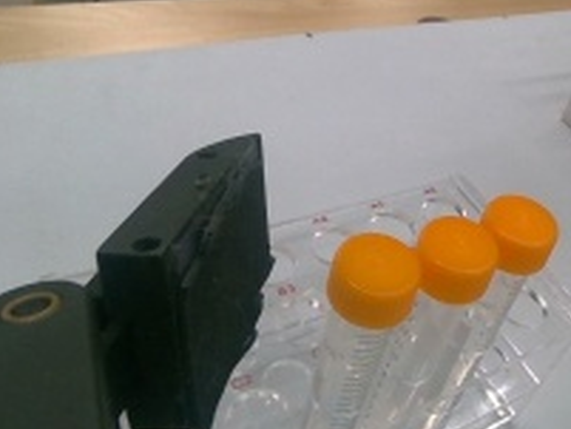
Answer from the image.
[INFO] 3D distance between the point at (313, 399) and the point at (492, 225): 7cm
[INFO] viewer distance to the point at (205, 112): 37cm
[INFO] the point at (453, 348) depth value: 18cm
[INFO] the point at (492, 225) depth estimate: 16cm
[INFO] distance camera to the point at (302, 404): 17cm
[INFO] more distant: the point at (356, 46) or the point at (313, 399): the point at (356, 46)
